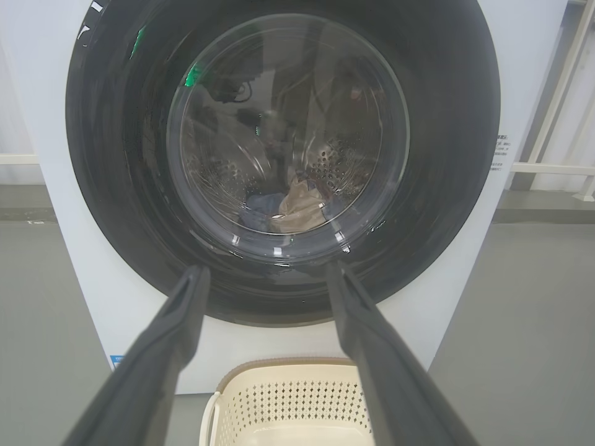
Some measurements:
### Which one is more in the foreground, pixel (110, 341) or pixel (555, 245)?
Pixel (110, 341)

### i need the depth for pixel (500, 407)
~59.0 cm

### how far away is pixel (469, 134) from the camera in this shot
~37.0 cm

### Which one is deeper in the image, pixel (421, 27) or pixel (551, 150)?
Pixel (551, 150)

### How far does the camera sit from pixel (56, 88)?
~30.5 cm

